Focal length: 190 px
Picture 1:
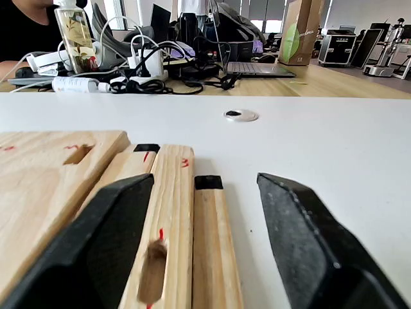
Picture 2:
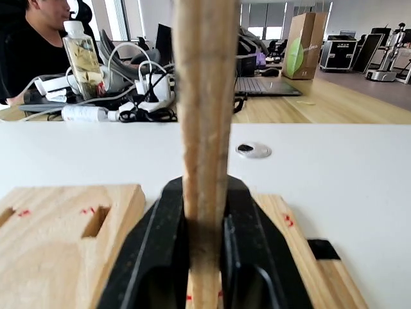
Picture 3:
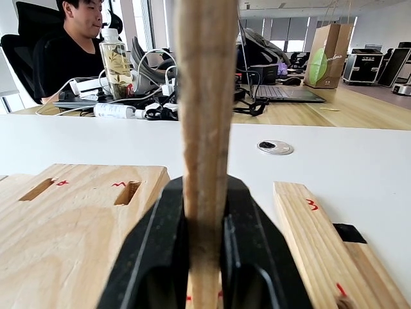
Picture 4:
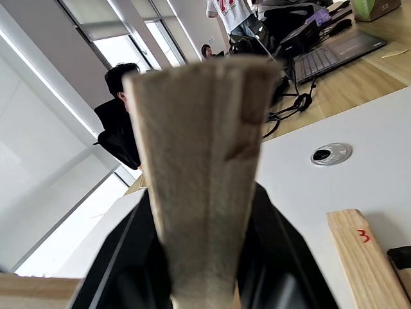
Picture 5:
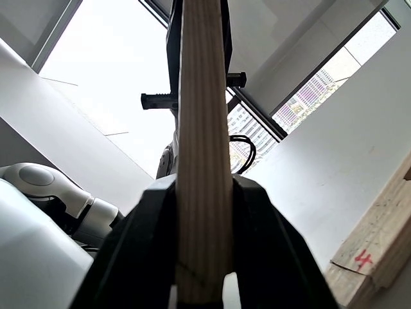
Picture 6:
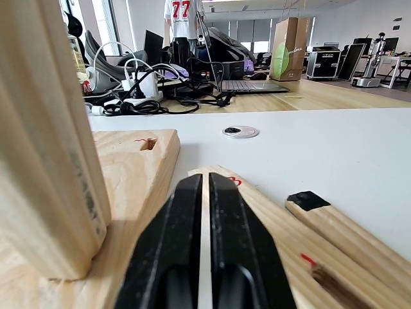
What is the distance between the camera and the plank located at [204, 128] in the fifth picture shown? 0.085 metres
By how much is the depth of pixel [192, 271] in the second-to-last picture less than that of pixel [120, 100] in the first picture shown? 0.335 metres
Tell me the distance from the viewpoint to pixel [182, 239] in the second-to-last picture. 0.075 metres
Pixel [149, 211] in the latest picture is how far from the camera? 0.136 metres
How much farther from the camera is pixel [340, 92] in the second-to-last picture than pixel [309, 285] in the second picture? 0.354 metres
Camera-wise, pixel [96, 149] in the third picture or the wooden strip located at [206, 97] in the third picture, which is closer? the wooden strip located at [206, 97] in the third picture
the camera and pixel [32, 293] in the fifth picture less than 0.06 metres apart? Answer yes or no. no
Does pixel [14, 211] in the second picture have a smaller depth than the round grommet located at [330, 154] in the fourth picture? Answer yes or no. yes
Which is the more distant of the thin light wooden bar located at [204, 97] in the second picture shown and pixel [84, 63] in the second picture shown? pixel [84, 63] in the second picture shown
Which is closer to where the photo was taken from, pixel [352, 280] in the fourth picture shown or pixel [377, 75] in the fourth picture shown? pixel [352, 280] in the fourth picture shown
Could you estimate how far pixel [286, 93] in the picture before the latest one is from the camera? 1.420 metres
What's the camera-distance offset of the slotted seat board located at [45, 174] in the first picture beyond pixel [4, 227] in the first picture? 0.041 metres
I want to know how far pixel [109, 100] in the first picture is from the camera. 0.413 metres
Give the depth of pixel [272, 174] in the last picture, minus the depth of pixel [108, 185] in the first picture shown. 0.127 metres
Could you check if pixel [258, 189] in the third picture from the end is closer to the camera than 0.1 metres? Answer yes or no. yes
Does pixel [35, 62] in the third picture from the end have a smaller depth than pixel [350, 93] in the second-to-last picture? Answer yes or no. no
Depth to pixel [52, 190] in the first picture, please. 0.133 metres
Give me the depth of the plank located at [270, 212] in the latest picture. 0.131 metres
